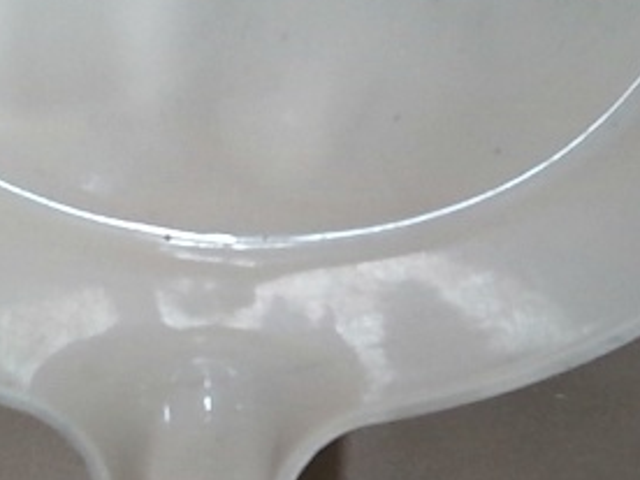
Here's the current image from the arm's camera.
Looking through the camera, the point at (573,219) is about 16.6 centimetres away.
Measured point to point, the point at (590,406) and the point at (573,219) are 5.8 centimetres apart.
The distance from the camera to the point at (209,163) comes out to 18.8 centimetres.
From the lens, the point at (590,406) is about 20.3 centimetres away.
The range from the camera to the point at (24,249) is 17.1 centimetres.
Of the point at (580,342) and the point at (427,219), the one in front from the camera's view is the point at (580,342).
